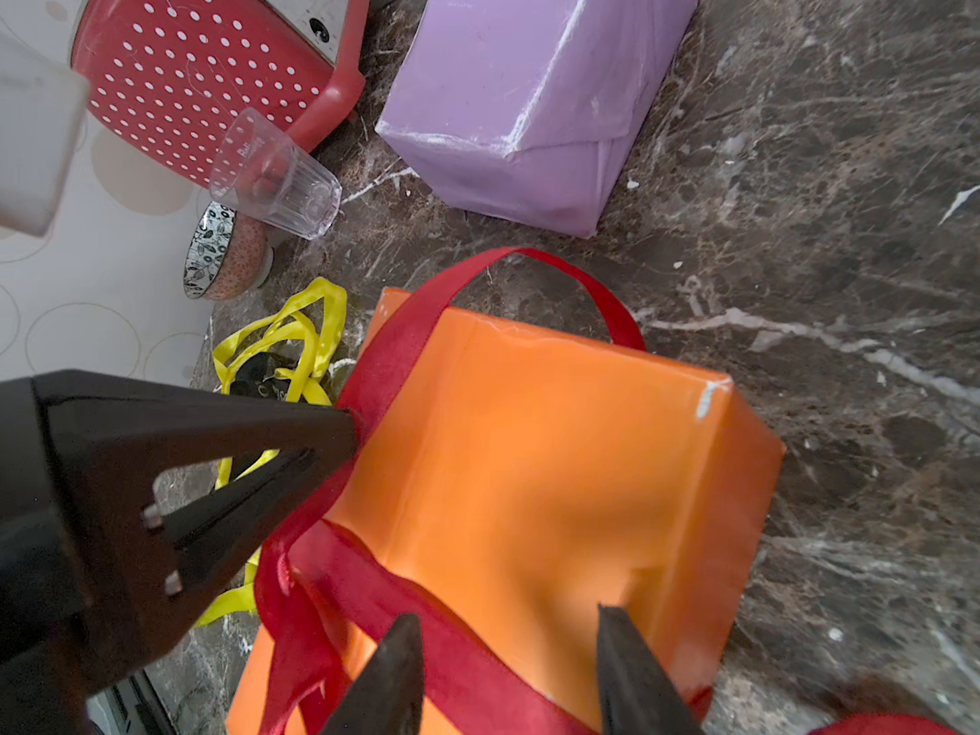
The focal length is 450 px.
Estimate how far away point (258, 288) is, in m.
0.52
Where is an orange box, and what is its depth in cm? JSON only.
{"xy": [563, 481], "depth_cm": 11.5}
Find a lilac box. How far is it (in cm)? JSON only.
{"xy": [532, 74], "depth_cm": 20.6}
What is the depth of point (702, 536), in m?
0.10
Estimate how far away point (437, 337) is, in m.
0.15
